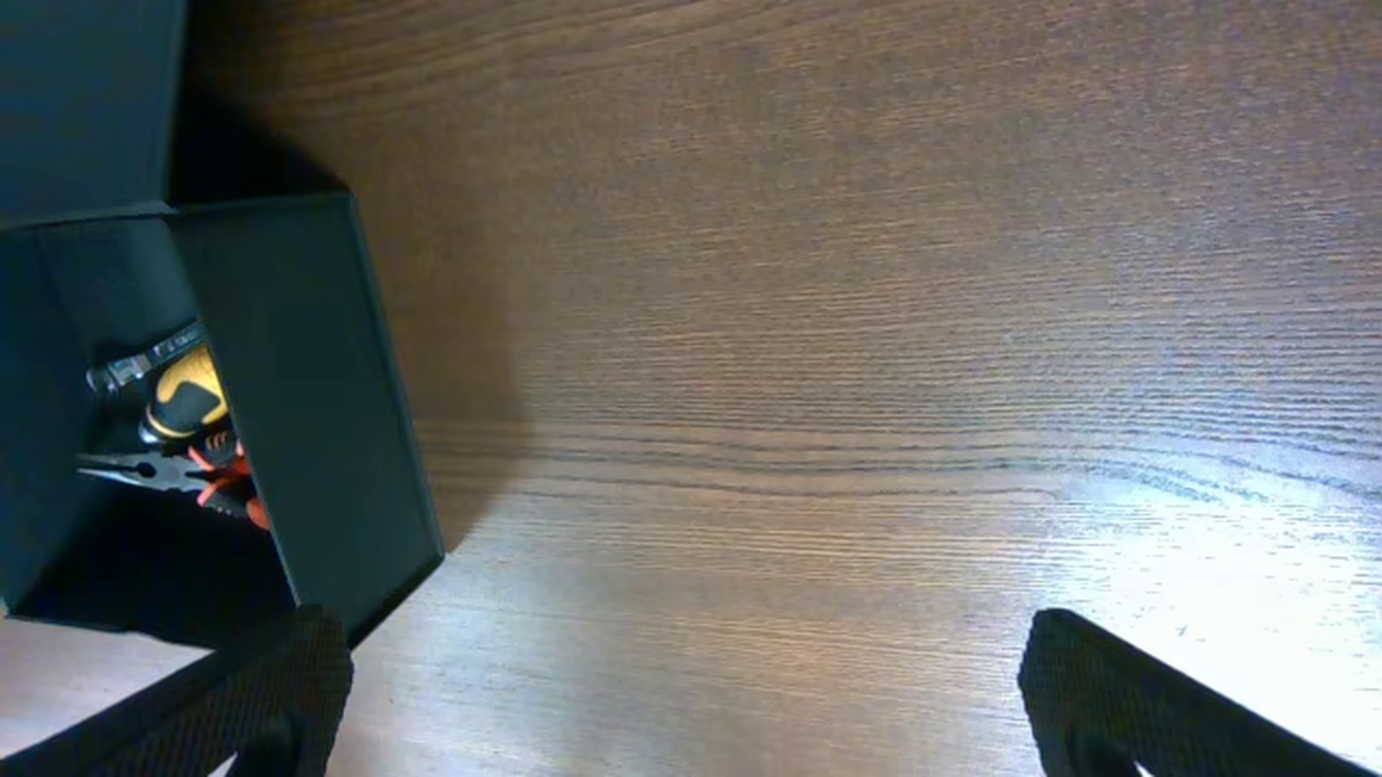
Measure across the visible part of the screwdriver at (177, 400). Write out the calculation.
Real span ≈ 3.0 cm
Edges: (162, 374), (195, 430)
Span in the image = √((195 − 162)² + (430 − 374)²) = 65 px
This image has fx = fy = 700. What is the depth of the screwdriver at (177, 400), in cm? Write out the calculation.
Depth = focal length × real span / span in the image = 700 × 3.0 / 65 = 32.3 cm
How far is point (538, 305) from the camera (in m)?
0.286
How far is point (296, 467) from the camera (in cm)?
26.6
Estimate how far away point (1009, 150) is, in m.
0.219
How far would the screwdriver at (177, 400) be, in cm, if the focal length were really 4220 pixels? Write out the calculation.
Depth = focal length × real span / span in the image = 4220 × 3.0 / 65 = 194.8 cm
